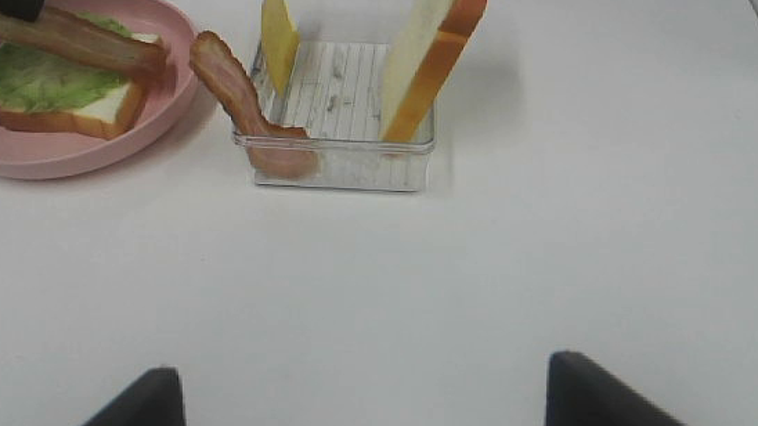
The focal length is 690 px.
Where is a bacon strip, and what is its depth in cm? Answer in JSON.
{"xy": [58, 32], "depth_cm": 49.8}
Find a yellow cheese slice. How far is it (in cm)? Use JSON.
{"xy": [280, 38], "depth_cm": 54.0}
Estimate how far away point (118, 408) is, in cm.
10.0
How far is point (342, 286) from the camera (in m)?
0.43
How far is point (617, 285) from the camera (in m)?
0.43
